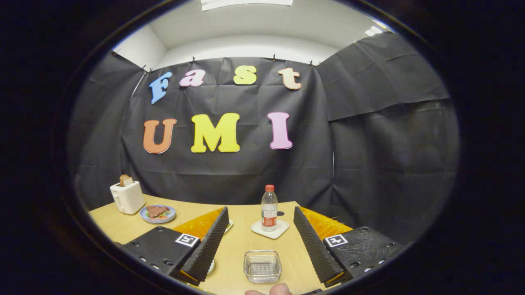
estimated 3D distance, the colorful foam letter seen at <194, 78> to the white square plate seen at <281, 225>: 126.3 cm.
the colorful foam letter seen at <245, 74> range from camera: 91.1 cm.
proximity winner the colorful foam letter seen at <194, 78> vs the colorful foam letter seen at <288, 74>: The colorful foam letter seen at <194, 78>.
